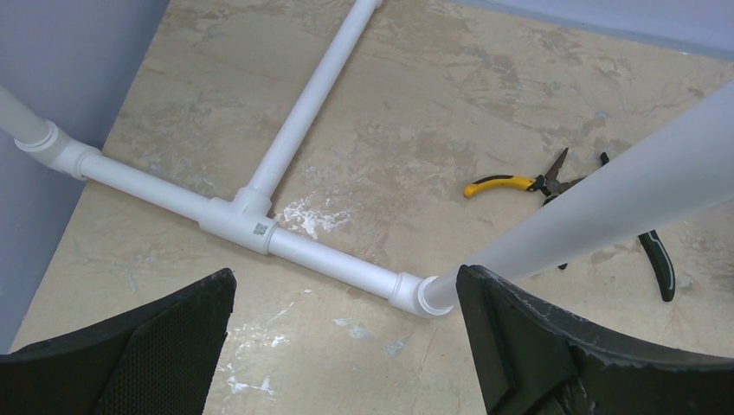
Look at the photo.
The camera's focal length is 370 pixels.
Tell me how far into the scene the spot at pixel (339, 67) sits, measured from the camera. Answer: 427 millimeters
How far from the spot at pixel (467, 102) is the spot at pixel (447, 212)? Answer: 148 millimeters
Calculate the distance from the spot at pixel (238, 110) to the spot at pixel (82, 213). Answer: 182 millimeters
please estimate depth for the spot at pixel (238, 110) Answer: 410 millimeters
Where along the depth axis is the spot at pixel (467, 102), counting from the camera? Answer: 450 millimeters
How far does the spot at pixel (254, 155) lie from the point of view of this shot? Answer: 393 millimeters
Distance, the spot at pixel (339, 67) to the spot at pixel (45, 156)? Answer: 296 millimeters
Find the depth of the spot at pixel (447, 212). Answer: 397 millimeters
